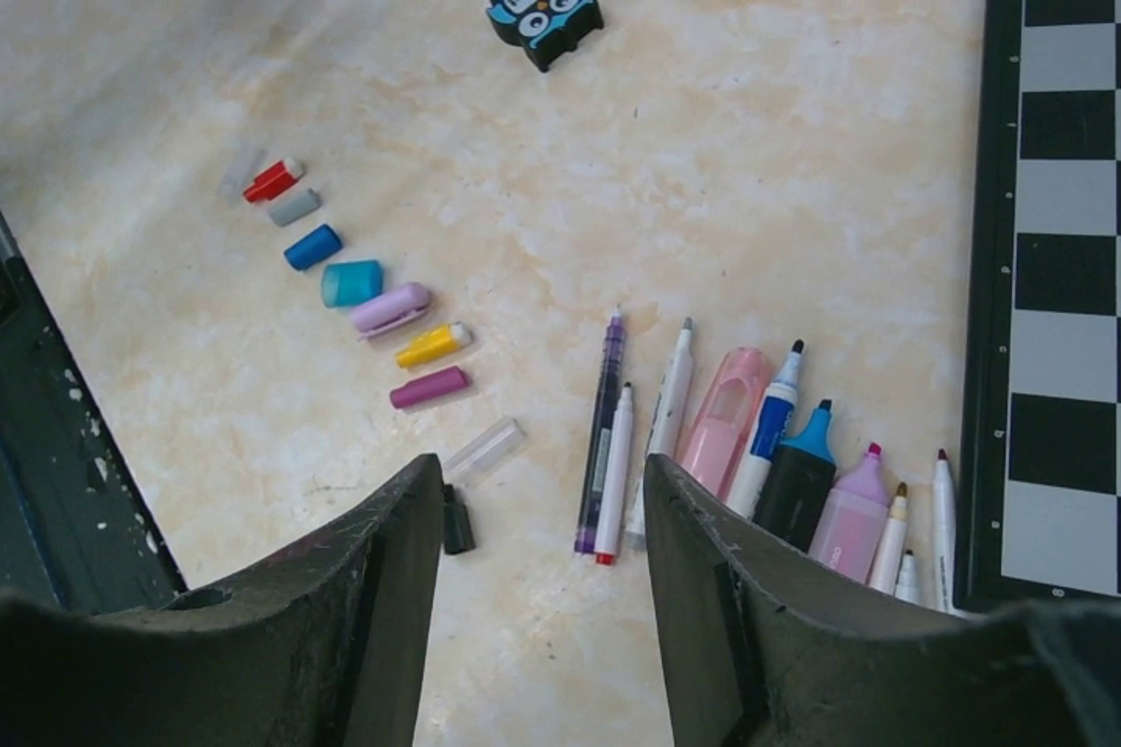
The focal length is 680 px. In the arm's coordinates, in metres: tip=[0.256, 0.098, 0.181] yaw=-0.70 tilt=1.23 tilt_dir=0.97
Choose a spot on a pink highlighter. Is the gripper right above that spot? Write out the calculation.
Pink highlighter: pixel (724, 419)
Where the gripper would land: (645, 548)
Gap right in the picture ~ 0.039 m
Gap up in the picture ~ 0.054 m
Picture right, in the arm's axes = (cos(yaw), sin(yaw)) = (cos(-0.70), sin(-0.70)) = (0.765, -0.644)
Picture up, in the arm's axes = (-sin(yaw), cos(yaw)) = (0.644, 0.765)
Move = gap right * picture right + gap up * picture up = 0.039 * (0.765, -0.644) + 0.054 * (0.644, 0.765) = (0.065, 0.016) m
Goal = tip + move = (0.256, 0.098) + (0.065, 0.016) = (0.321, 0.114) m
Length of the move = sqrt(0.065**2 + 0.016**2) = 0.067 m
Lined up (within 0.02 m)? 0.067 >= 0.02, so no
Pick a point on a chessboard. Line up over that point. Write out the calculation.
Chessboard: pixel (1092, 424)
Where the gripper would land: (645, 548)
Gap right in the picture ~ 0.176 m
Gap up in the picture ~ 0.040 m
Picture right, in the arm's axes = (cos(yaw), sin(yaw)) = (cos(-0.70), sin(-0.70)) = (0.765, -0.644)
Picture up, in the arm's axes = (-sin(yaw), cos(yaw)) = (0.644, 0.765)
Move = gap right * picture right + gap up * picture up = 0.176 * (0.765, -0.644) + 0.040 * (0.644, 0.765) = (0.160, -0.083) m
Goal = tip + move = (0.256, 0.098) + (0.160, -0.083) = (0.416, 0.015) m
Length of the move = sqrt(0.160**2 + (-0.083)**2) = 0.180 m
Lined up before moving (within 0.02 m)? 0.180 >= 0.02, so no
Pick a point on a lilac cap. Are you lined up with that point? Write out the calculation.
Lilac cap: pixel (399, 307)
Where the gripper would land: (645, 548)
Gap right in the picture ~ -0.124 m
Gap up in the picture ~ 0.126 m
Picture right, in the arm's axes = (cos(yaw), sin(yaw)) = (cos(-0.70), sin(-0.70)) = (0.765, -0.644)
Picture up, in the arm's axes = (-sin(yaw), cos(yaw)) = (0.644, 0.765)
Move = gap right * picture right + gap up * picture up = -0.124 * (0.765, -0.644) + 0.126 * (0.644, 0.765) = (-0.014, 0.176) m
Goal = tip + move = (0.256, 0.098) + (-0.014, 0.176) = (0.242, 0.274) m
Length of the move = sqrt((-0.014)**2 + 0.176**2) = 0.177 m
Lined up (within 0.02 m)? 0.177 >= 0.02, so no
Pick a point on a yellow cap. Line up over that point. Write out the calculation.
Yellow cap: pixel (444, 338)
Where the gripper would land: (645, 548)
Gap right in the picture ~ -0.100 m
Gap up in the picture ~ 0.108 m
Picture right, in the arm's axes = (cos(yaw), sin(yaw)) = (cos(-0.70), sin(-0.70)) = (0.765, -0.644)
Picture up, in the arm's axes = (-sin(yaw), cos(yaw)) = (0.644, 0.765)
Move = gap right * picture right + gap up * picture up = -0.100 * (0.765, -0.644) + 0.108 * (0.644, 0.765) = (-0.007, 0.147) m
Goal = tip + move = (0.256, 0.098) + (-0.007, 0.147) = (0.249, 0.245) m
Length of the move = sqrt((-0.007)**2 + 0.147**2) = 0.147 m
Lined up before moving (within 0.02 m)? 0.147 >= 0.02, so no
